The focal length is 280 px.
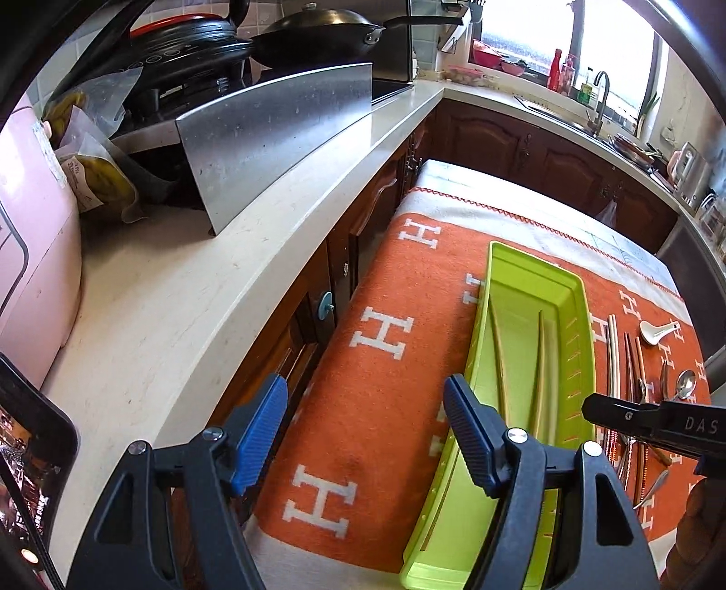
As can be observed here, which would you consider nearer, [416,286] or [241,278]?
[241,278]

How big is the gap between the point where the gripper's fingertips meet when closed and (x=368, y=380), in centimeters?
8.8

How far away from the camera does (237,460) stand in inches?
2.63

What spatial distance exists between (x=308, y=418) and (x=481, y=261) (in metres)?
0.25

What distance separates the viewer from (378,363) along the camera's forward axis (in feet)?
0.74

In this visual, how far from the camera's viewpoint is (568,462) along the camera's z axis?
0.06m

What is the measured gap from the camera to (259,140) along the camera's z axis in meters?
0.18

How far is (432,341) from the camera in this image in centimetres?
23.9

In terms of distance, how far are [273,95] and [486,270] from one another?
0.24 meters

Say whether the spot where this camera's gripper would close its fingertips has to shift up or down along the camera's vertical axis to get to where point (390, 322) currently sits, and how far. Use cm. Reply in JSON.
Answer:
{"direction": "up", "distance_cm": 2.3}

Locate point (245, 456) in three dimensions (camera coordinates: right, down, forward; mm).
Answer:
(-35, 45, 71)

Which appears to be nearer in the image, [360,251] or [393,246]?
[393,246]

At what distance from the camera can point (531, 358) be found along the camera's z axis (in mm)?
227

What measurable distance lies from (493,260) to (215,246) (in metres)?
0.26

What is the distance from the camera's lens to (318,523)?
14.8 cm

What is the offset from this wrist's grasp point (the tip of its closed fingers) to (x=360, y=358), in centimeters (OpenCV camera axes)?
(-0.1, 0.6, 9.6)

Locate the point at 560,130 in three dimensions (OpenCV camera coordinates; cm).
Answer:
(66.7, -59.4, 61.0)

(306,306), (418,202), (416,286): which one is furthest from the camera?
(418,202)

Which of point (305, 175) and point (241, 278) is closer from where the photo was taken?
point (241, 278)

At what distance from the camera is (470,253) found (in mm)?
309

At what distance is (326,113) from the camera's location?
0.25 metres

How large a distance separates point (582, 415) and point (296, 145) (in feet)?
1.13

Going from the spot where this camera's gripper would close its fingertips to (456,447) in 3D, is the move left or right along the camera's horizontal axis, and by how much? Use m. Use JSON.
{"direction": "right", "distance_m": 0.056}

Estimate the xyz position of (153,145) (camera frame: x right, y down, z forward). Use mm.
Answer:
(-132, -104, 117)

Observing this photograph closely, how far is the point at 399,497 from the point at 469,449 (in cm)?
11.9

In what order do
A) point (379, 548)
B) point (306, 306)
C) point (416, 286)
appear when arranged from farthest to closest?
point (306, 306) > point (416, 286) > point (379, 548)

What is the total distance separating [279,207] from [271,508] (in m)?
0.22
